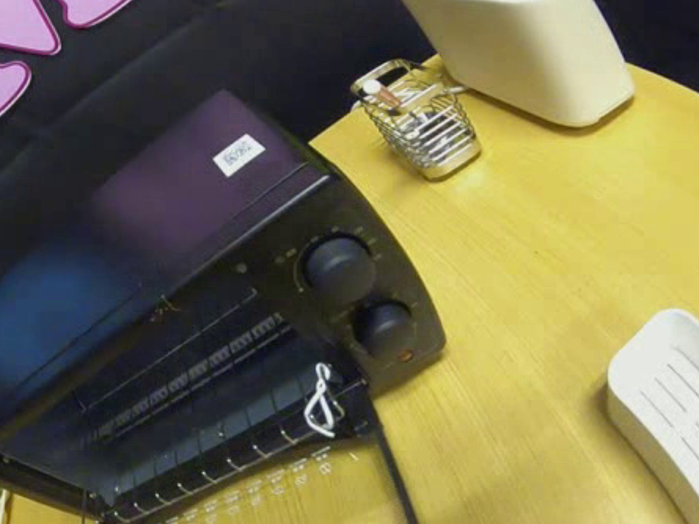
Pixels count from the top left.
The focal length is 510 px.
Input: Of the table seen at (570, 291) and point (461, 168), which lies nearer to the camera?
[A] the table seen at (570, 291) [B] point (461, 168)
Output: A
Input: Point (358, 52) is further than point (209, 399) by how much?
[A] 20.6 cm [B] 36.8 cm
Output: B
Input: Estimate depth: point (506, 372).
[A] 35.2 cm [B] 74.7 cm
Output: A
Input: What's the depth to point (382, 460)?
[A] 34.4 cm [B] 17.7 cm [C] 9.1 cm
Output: A
